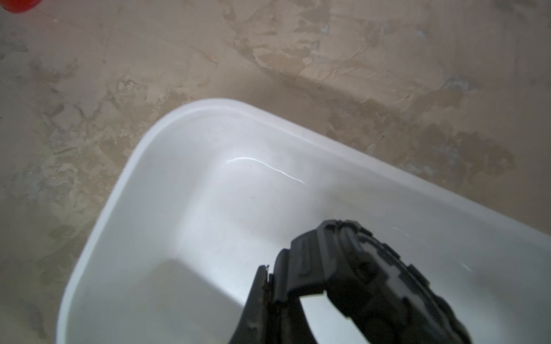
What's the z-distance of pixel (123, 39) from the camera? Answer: 208 mm.
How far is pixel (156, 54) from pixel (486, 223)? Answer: 274 mm.
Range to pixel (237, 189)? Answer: 162 mm.
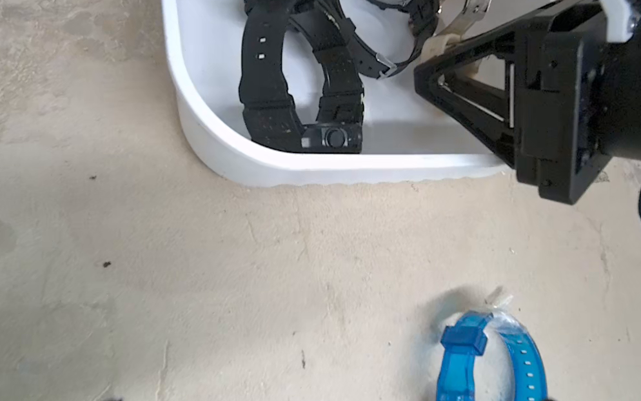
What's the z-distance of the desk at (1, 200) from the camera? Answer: 187 mm.
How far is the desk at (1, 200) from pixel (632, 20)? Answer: 257 mm.
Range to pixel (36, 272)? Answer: 185 mm.
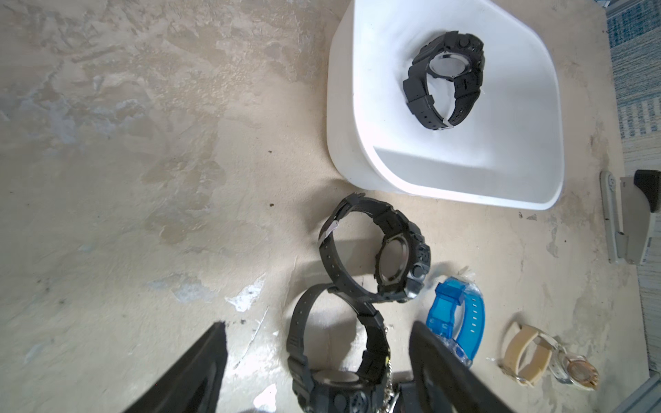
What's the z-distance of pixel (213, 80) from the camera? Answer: 165 mm.
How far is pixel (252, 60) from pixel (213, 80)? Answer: 34 mm.
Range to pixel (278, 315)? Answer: 170 mm.
